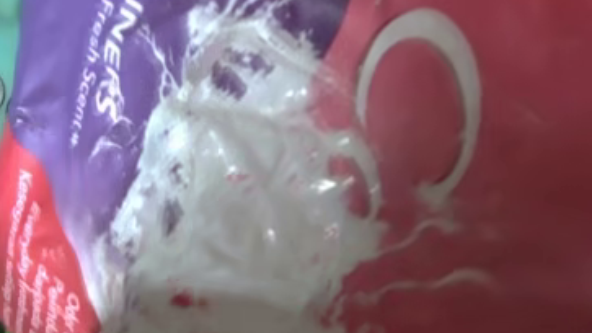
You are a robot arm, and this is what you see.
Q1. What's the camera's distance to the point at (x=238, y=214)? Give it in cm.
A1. approx. 6.7cm

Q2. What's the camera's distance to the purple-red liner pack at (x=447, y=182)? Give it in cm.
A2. approx. 5.6cm

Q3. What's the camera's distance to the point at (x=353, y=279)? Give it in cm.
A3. approx. 6.1cm

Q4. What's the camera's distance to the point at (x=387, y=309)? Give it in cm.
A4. approx. 6.0cm

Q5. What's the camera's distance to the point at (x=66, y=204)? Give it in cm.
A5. approx. 8.9cm

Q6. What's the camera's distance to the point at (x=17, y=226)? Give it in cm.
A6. approx. 10.0cm

